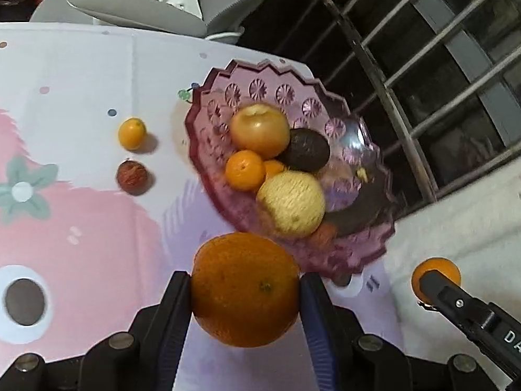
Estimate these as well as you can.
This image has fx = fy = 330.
Determine which object is narrower in real life: the apple or the red lychee-like fruit seen at <131, 176>. Answer in JSON.
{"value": "red lychee-like fruit"}

Based on the image, is the yellow round fruit seen at <290, 202> more than 3.1 cm across? Answer in JSON.
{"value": true}

For a robot that picked up the avocado, which way would it carry it to reach the red lychee-like fruit seen at <131, 176>, left or right in the frame? Answer in JSON.
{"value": "left"}

The red lychee-like fruit seen at <131, 176> stays where it is. Does the yellow round fruit seen at <290, 202> need to be moved left or right to reach it? Answer in JSON.
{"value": "left"}

From the apple, which vertical direction in the image leads to the yellow round fruit seen at <290, 202>? Say up or down. Answer in JSON.
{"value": "down"}

Left or right: which way does the apple travel to reach the red lychee-like fruit seen at <131, 176> in this shot? Answer in JSON.
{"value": "left"}

